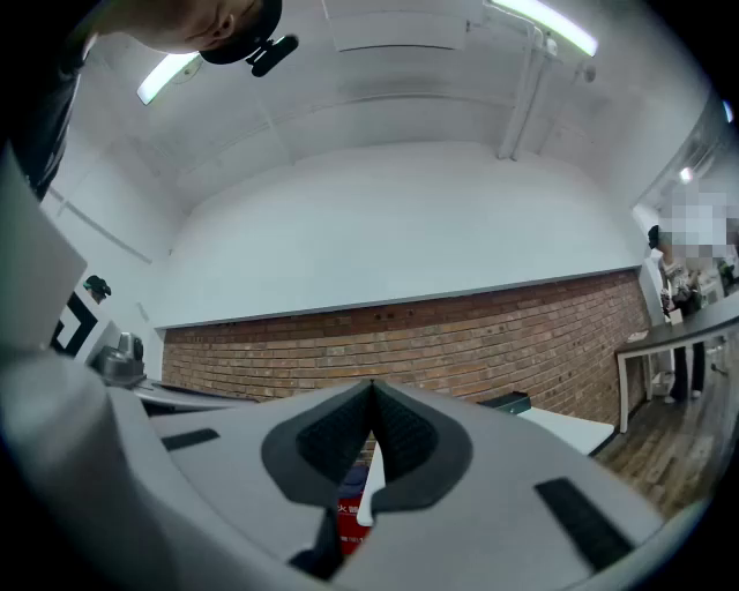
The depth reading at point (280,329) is 1074 mm.
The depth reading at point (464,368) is 862 mm.
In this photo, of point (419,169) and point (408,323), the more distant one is point (419,169).
